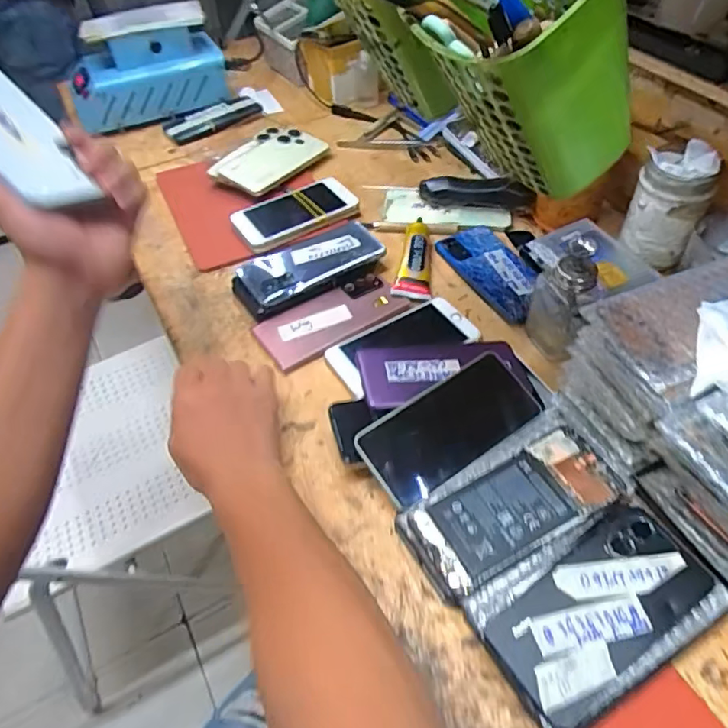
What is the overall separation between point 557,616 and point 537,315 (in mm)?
298

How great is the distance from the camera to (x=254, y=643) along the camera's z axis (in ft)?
0.94

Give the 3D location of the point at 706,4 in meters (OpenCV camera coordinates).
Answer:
(0.316, -0.332, 0.527)

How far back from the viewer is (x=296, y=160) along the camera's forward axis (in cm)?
79.9

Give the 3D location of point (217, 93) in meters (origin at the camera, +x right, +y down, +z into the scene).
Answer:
(-0.230, -0.424, 0.896)

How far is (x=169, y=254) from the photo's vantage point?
2.259ft

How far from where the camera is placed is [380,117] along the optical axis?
0.90 metres

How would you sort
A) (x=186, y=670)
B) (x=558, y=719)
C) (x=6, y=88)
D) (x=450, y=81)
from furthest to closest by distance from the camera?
(x=186, y=670), (x=6, y=88), (x=558, y=719), (x=450, y=81)

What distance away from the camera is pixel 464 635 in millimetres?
408

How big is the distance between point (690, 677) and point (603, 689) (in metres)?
0.07

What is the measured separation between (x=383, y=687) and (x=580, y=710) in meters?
0.18

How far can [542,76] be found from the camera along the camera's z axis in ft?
0.84

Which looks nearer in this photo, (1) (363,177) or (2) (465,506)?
(2) (465,506)

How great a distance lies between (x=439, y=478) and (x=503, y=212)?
0.39m

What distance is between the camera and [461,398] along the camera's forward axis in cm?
50.2

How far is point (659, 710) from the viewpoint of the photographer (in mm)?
372

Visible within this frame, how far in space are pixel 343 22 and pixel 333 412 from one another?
0.65 meters

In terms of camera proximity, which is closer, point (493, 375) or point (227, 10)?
point (493, 375)

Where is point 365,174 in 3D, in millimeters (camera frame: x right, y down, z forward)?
(2, -266, 802)

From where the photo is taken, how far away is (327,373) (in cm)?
57.2

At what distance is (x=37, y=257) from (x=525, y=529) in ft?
1.32

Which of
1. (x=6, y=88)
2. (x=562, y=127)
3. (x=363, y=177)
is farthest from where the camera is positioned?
(x=363, y=177)

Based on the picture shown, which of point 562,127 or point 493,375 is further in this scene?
point 493,375
